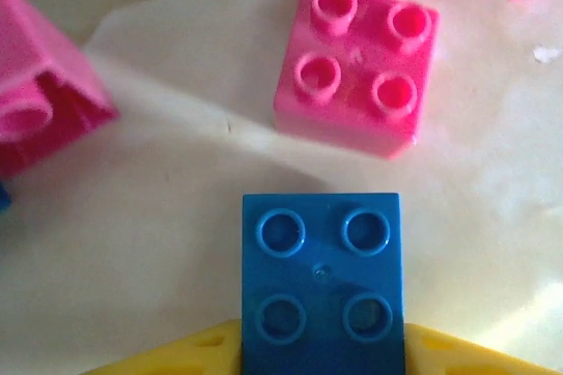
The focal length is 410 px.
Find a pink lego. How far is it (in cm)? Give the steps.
Location: (356, 66)
Edges: (287, 50), (425, 84)
Apparent span = sqrt((425 - 287)^2 + (84 - 50)^2) = 142 px
Physical span: about 3.1 cm
Distance from the camera = focal length * physical span / apparent span = 410 * 3.1 / 142 = 9.0 cm
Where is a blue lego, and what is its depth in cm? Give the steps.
Location: (324, 365)
Edges: (242, 316), (402, 316)
Apparent span = 402 - 242 = 160 px
Physical span: about 3.2 cm
Distance from the camera = focal length * physical span / apparent span = 410 * 3.2 / 160 = 8.2 cm
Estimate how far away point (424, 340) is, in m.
0.081
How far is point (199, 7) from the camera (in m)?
0.106
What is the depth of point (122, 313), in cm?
9.6
